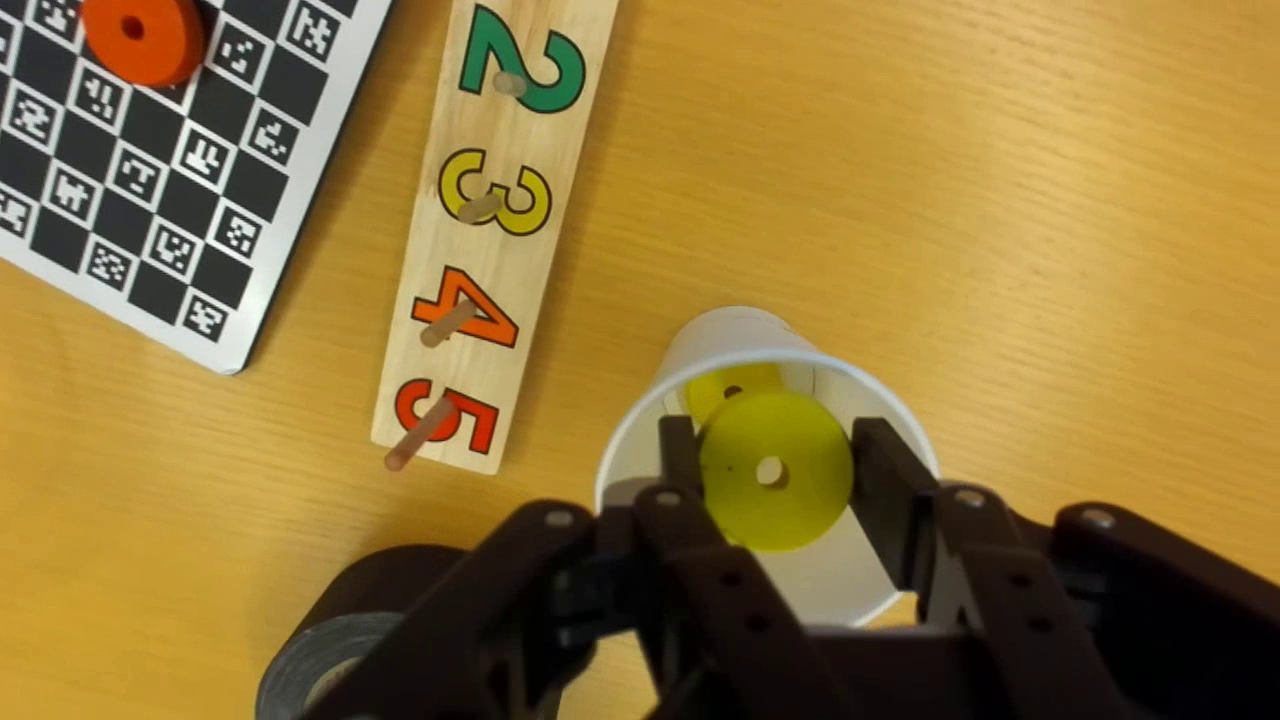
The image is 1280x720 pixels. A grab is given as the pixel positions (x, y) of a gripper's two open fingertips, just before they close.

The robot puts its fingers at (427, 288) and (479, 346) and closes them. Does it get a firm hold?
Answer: Yes

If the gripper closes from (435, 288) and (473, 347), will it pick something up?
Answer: Yes

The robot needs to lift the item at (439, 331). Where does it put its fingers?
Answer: [[423, 290], [475, 350]]

